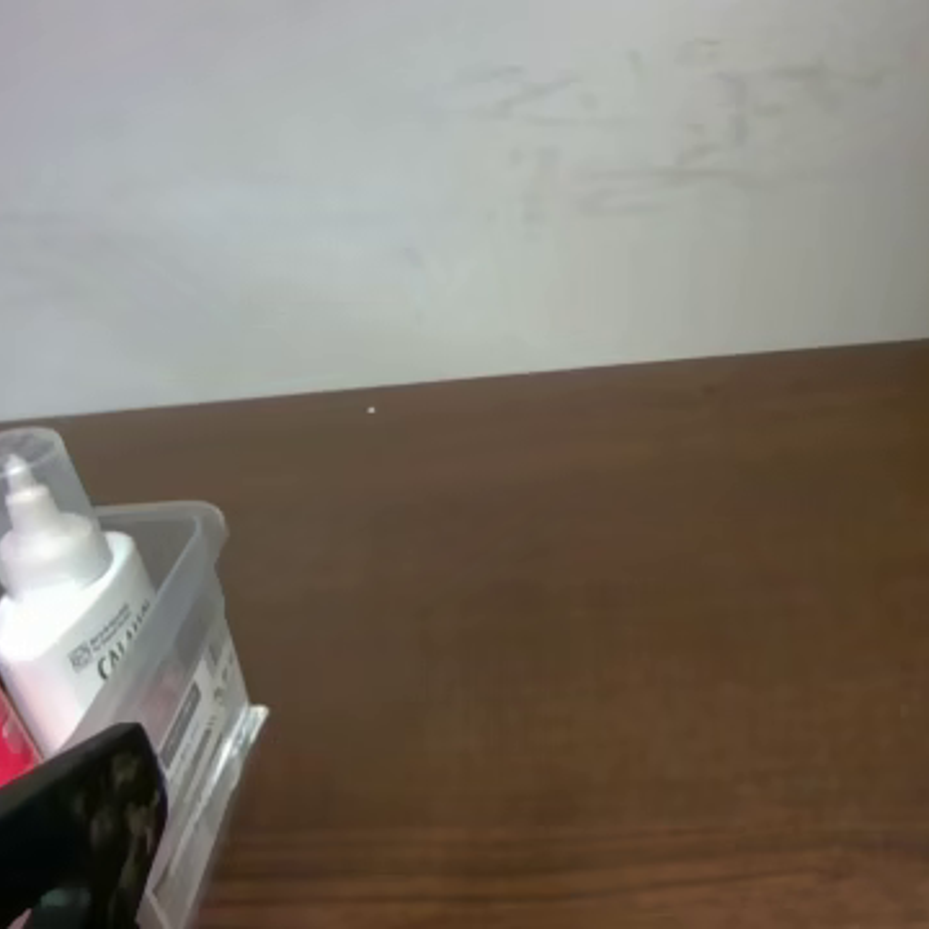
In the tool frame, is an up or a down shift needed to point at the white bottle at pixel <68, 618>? down
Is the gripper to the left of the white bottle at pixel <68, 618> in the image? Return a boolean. false
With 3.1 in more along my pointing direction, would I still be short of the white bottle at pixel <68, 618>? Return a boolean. true
